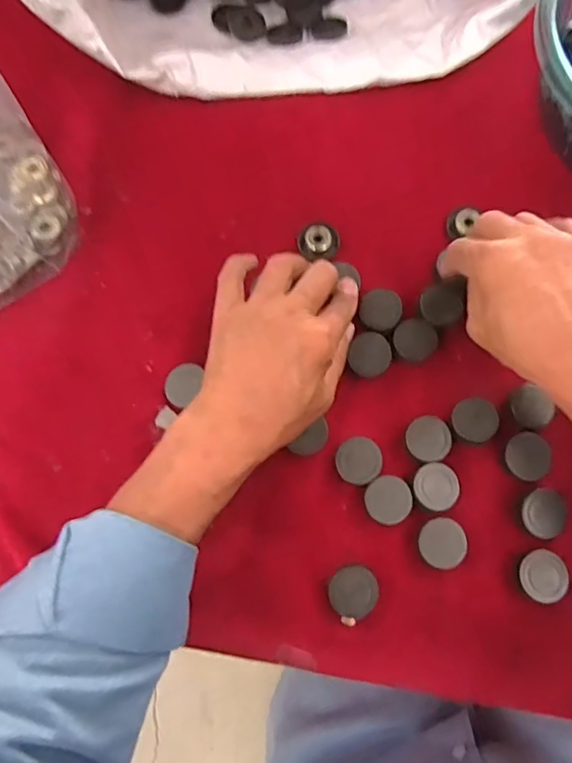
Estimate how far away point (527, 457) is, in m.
0.374
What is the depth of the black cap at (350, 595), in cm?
36.0
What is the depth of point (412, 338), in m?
0.398
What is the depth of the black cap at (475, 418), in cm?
38.3
